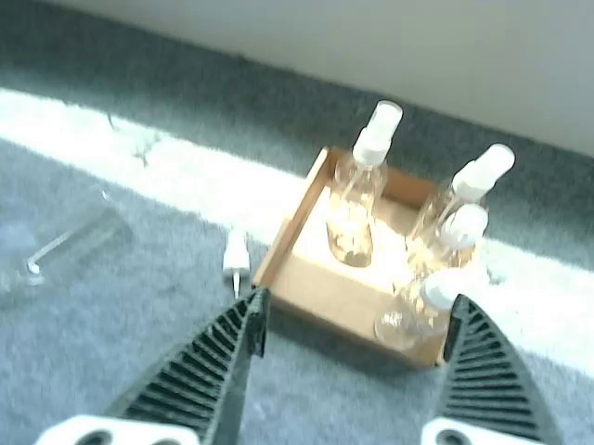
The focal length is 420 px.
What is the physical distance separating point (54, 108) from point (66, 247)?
173 millimetres

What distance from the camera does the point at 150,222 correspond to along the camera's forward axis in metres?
0.384

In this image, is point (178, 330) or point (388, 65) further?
point (388, 65)

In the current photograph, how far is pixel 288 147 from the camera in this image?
17.10 inches

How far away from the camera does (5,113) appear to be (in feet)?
1.447

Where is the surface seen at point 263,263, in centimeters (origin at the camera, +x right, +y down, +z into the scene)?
(-3.4, 3.1, 32.2)

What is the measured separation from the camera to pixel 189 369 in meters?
0.092

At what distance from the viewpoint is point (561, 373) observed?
13.32 inches

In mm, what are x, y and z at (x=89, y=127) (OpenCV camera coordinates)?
(-226, -100, 436)

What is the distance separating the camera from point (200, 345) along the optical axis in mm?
99

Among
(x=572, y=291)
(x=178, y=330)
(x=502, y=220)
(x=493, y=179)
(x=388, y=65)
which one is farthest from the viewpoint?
(x=388, y=65)

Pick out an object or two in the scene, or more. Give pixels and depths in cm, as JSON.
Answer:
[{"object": "cardboard box", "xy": [289, 248], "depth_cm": 37.2}]

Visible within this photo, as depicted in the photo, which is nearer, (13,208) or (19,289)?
(19,289)

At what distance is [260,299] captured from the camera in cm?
11.8

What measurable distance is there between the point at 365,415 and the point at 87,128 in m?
0.383

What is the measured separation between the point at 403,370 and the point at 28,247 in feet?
1.102

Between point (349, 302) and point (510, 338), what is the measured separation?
13.6 centimetres

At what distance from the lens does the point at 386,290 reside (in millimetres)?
363
